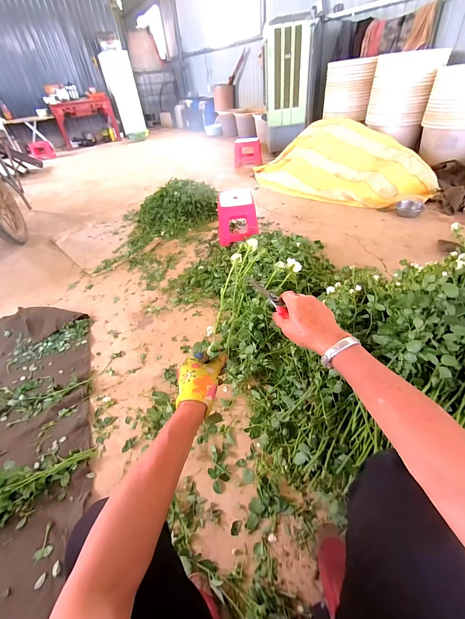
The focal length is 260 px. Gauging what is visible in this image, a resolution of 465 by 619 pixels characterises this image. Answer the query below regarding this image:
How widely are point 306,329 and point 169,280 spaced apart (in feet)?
3.932

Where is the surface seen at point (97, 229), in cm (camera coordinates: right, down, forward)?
(-110.1, -65.3, 215.9)

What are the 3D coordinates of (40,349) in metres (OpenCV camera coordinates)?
(-0.850, 0.177, 1.167)

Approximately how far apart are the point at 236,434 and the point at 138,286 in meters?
1.005

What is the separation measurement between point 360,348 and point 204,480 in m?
0.617

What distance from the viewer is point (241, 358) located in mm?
998

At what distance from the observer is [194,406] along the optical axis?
410 mm

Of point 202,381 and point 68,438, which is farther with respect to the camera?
point 68,438

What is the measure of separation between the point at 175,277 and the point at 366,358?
126.8cm

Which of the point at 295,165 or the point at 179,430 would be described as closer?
the point at 179,430

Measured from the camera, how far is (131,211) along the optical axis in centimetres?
239.2

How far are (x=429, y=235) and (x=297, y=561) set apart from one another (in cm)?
177.1

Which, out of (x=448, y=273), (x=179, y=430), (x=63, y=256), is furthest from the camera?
(x=63, y=256)

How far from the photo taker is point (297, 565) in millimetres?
594

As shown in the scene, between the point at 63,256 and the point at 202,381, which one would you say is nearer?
the point at 202,381

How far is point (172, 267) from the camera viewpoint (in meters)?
1.595

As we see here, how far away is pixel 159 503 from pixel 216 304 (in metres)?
0.991

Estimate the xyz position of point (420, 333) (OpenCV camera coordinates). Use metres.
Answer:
(0.450, 0.058, 0.632)

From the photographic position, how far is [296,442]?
2.492 ft

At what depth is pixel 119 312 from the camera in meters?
1.313

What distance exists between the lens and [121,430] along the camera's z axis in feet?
2.845

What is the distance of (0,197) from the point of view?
1.990 meters

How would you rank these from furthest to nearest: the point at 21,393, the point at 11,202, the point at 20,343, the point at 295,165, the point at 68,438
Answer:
the point at 295,165
the point at 11,202
the point at 20,343
the point at 21,393
the point at 68,438
